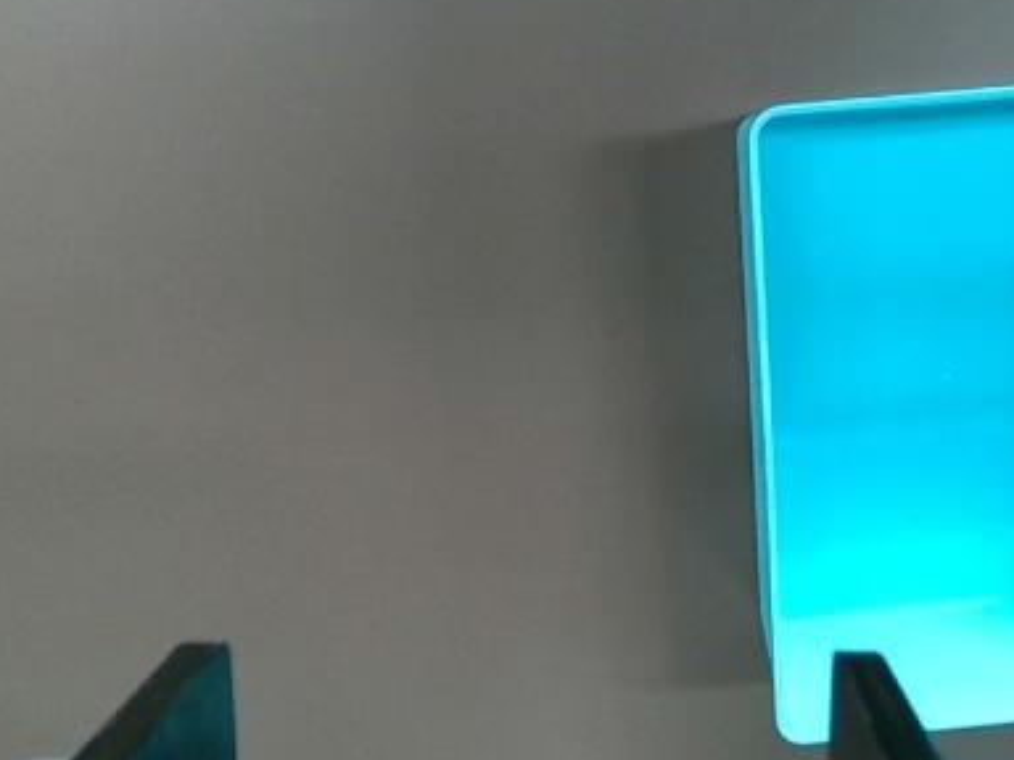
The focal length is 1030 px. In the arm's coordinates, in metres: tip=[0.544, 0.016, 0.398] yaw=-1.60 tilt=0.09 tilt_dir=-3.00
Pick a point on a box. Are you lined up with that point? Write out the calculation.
Box: pixel (1010, 286)
Where the gripper would land: (568, 279)
Gap right in the image ~ 0.229 m
Gap up in the image ~ -0.010 m
Image right, in the arm's axes = (cos(yaw), sin(yaw)) = (cos(-1.60), sin(-1.60)) = (-0.029, -1.000)
Image up, in the arm's axes = (-sin(yaw), cos(yaw)) = (1.000, -0.029)
Move = gap right * image right + gap up * image up = 0.229 * (-0.029, -1.000) + (-0.010) * (1.000, -0.029) = (-0.017, -0.229) m
New position = tip + move = (0.544, 0.016) + (-0.017, -0.229) = (0.527, -0.213) m
Length of the move = sqrt((-0.017)**2 + (-0.229)**2) = 0.230 m
Lined up (within 0.02 m)? 0.230 >= 0.02, so no
